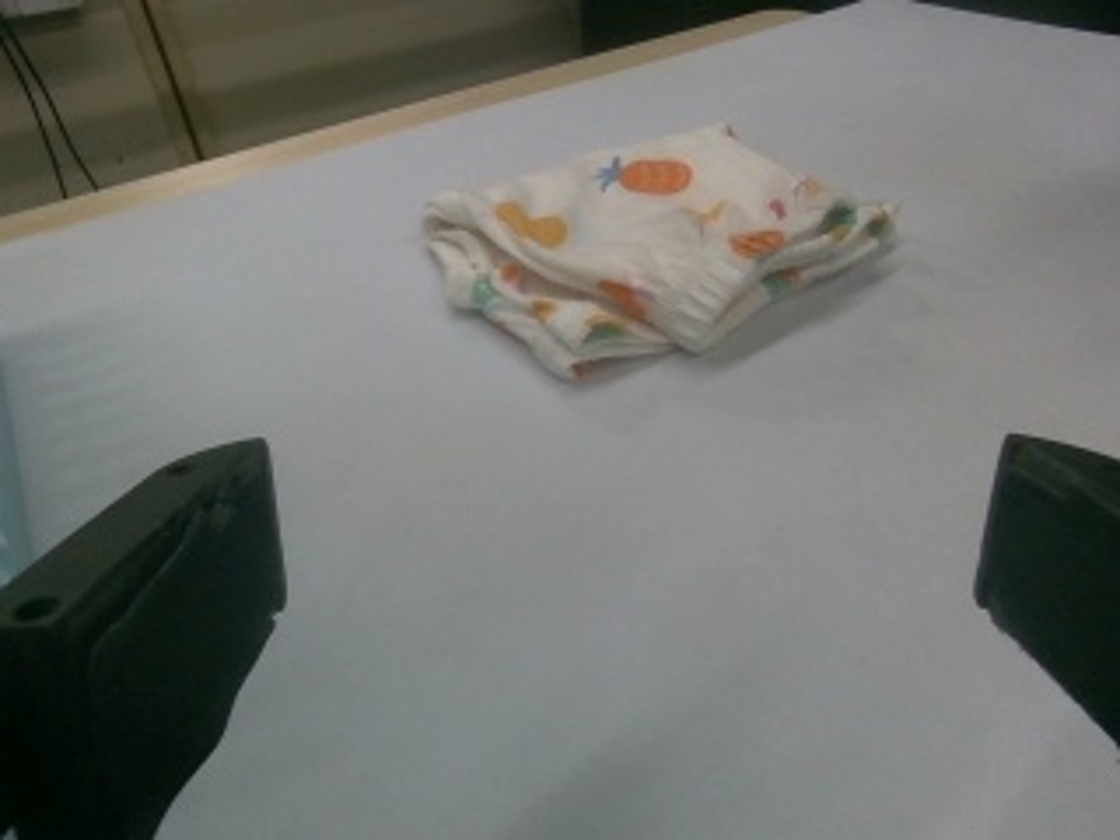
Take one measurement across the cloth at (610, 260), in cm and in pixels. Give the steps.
Physical span ~ 14.8 cm
Edges: (448, 297), (864, 203)
Apparent span = sqrt((864 - 448)**2 + (297 - 203)**2) = 426 px
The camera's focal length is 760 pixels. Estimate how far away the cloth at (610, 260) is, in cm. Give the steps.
Distance = focal length * physical span / apparent span = 760 * 14.8 / 426 = 26.4 cm
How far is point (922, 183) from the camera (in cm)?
33.9
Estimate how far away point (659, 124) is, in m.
0.410
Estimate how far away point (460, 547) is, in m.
0.195
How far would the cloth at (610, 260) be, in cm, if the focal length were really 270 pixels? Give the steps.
Distance = focal length * physical span / apparent span = 270 * 14.8 / 426 = 9.4 cm
